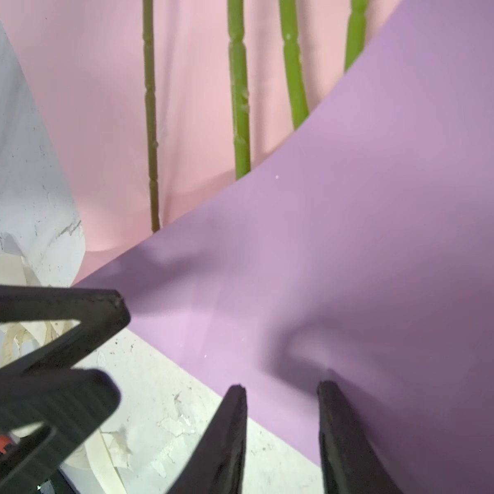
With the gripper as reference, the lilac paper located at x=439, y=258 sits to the right.
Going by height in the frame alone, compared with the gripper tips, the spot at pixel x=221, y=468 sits lower.
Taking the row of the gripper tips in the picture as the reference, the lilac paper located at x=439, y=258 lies above it.
